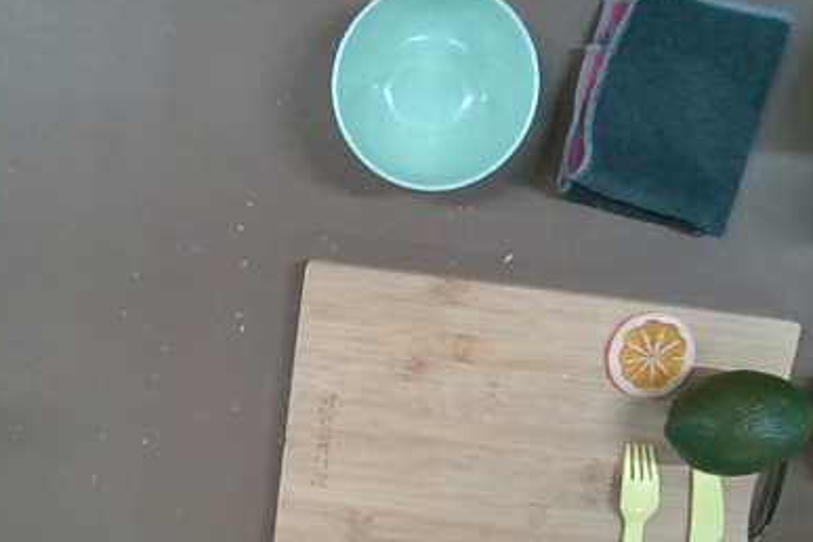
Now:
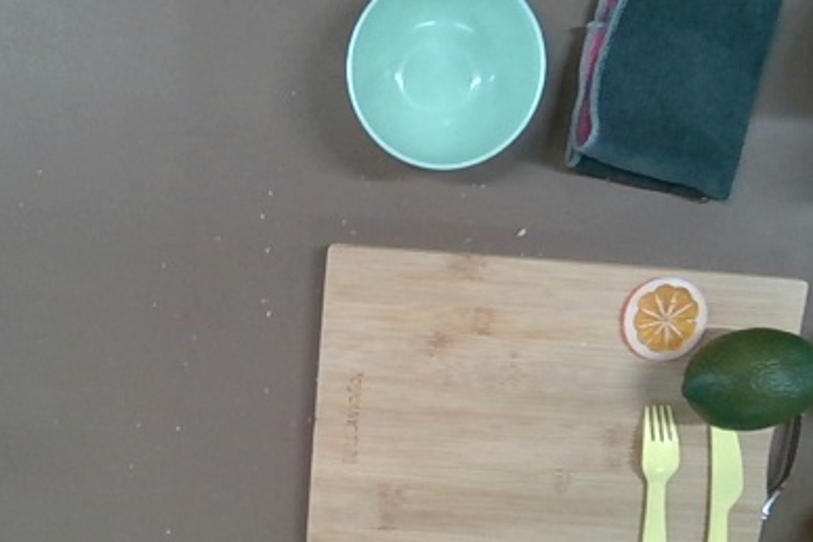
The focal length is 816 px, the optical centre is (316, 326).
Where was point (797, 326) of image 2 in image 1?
[786, 370]
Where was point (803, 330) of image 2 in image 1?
[793, 374]
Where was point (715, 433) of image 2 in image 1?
[697, 476]
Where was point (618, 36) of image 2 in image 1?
[617, 61]
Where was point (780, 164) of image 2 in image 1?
[778, 201]
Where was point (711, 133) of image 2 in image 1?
[708, 166]
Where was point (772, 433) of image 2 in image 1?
[755, 479]
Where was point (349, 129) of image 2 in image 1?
[333, 143]
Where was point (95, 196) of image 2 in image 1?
[68, 198]
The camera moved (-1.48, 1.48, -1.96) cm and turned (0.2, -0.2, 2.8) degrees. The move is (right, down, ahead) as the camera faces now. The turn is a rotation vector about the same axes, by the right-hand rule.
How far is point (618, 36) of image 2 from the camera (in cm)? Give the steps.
Match in image 1: (617, 61)
Lens distortion: small
With the camera's turn undone = (617, 61) rotated by (-0.2, 0.2, -2.8) degrees = (607, 49)
Shift in y = 49 - 36 = 13 px
Pixels from centre = 49 - 326 = -277 px
Depth = (focal length × move down - pixels from centre × move ahead) / shift = (816 × 1.48 - (-277) × (-1.96)) / 13 = (1207.68 - 542.92) / 13 = 664.76 / 13 = 51.1 cm
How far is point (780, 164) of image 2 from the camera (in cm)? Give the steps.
Match in image 1: (778, 201)
Lens distortion: small
With the camera's turn undone = (778, 201) rotated by (-0.2, 0.2, -2.8) degrees = (775, 181)
Shift in y = 181 - 164 = 17 px
Pixels from centre = 181 - 326 = -145 px
Depth = (focal length × move down - pixels from centre × move ahead) / shift = (816 × 1.48 - (-145) × (-1.96)) / 17 = (1207.68 - 284.2) / 17 = 923.48 / 17 = 54.3 cm
